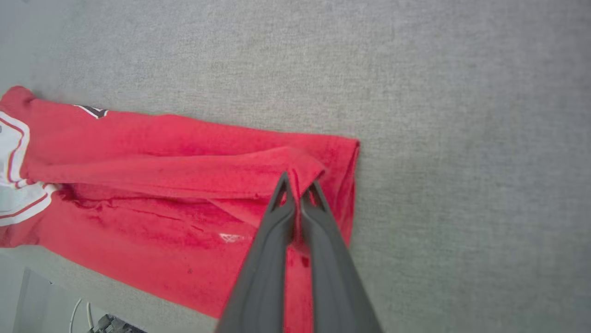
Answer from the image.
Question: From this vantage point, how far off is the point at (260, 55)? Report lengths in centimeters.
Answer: 17.6 cm

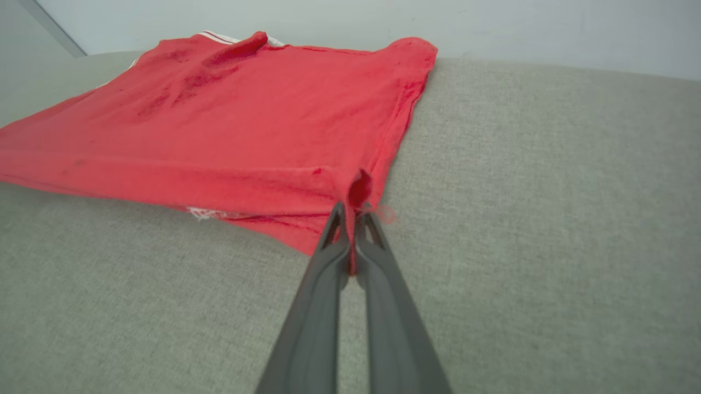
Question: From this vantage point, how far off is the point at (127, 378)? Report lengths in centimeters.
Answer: 14.8 cm

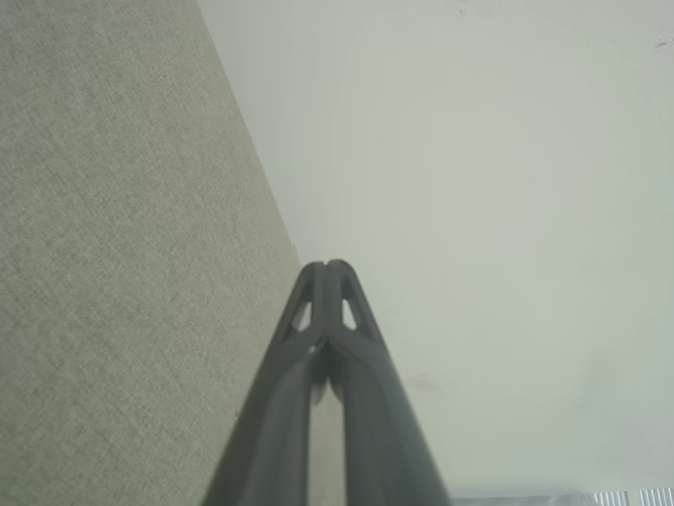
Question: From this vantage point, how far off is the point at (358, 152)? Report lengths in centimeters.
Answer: 63.9 cm

